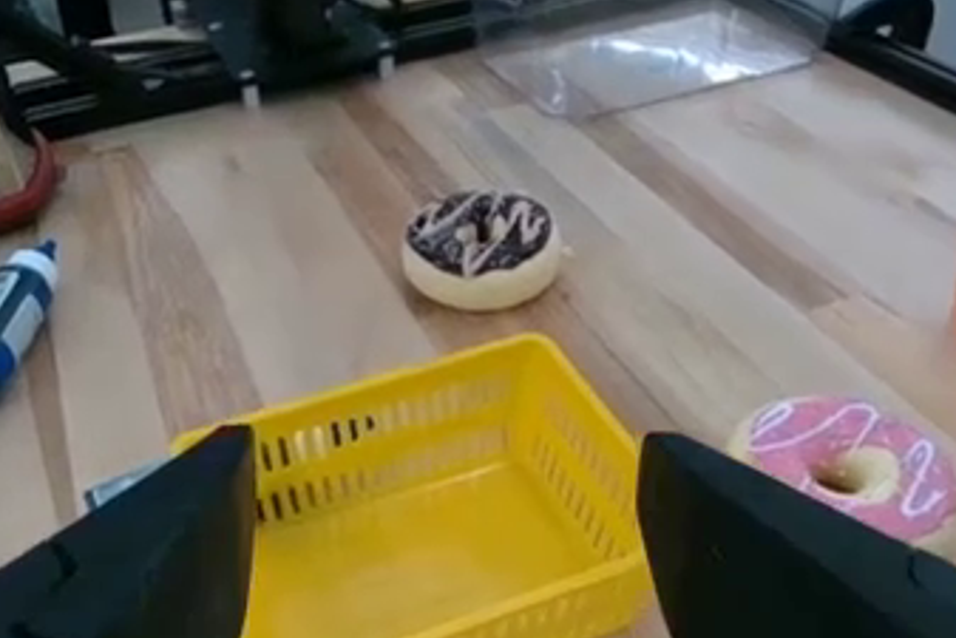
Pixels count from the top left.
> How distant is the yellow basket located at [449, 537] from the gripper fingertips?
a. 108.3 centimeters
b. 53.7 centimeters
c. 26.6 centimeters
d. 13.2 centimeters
c
